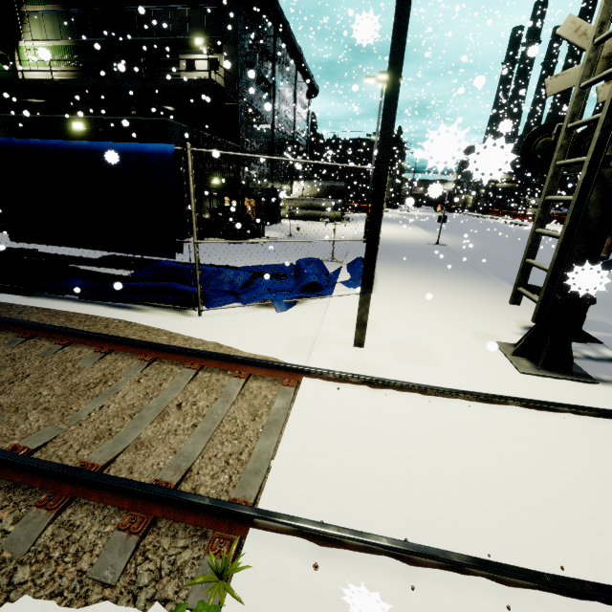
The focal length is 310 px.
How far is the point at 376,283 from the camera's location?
9.00 m

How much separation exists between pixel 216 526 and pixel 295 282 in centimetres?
682

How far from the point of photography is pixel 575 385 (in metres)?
4.44

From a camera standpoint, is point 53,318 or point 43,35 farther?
point 43,35

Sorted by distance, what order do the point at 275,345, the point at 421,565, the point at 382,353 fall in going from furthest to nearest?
the point at 275,345 → the point at 382,353 → the point at 421,565

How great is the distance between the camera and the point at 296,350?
5.24m

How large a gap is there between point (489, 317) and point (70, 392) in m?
7.70

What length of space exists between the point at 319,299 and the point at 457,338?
3.35 meters

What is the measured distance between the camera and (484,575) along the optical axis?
6.86 feet

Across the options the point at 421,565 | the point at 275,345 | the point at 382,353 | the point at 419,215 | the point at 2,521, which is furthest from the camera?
the point at 419,215

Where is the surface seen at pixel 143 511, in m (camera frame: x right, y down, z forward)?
(-1.28, 1.62, 2.42)

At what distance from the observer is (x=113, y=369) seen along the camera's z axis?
14.0ft

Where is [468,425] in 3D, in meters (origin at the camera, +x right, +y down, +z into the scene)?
(1.86, 1.37, 3.52)

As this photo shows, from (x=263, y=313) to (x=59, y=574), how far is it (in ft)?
16.5

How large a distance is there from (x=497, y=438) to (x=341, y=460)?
1.80 metres

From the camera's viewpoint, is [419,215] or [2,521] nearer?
[2,521]

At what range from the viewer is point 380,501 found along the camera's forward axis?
2.58m

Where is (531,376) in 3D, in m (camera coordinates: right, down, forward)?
(3.40, 1.06, 4.61)

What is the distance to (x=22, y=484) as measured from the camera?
101 inches

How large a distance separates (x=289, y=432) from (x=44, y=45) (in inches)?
1222

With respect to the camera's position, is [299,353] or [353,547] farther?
[299,353]

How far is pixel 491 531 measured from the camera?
7.88 ft

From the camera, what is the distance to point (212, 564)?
213 cm
